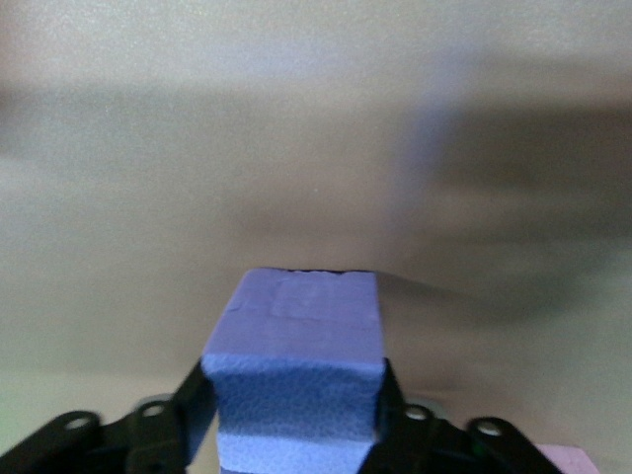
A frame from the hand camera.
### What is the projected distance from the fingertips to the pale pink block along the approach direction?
around 0.045 metres

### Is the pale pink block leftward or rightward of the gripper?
right

